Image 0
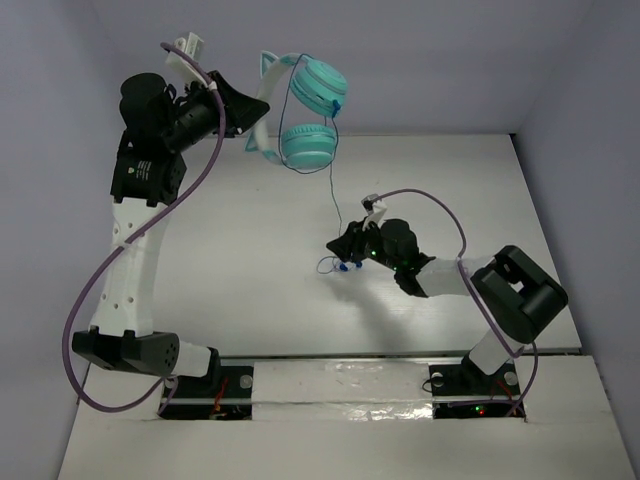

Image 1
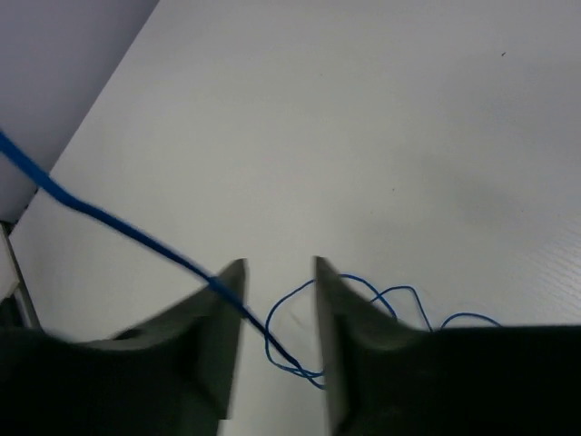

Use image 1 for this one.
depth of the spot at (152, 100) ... 0.430 meters
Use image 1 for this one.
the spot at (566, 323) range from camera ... 0.166 meters
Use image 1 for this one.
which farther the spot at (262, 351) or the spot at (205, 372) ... the spot at (262, 351)
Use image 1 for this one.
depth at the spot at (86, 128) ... 0.507 meters
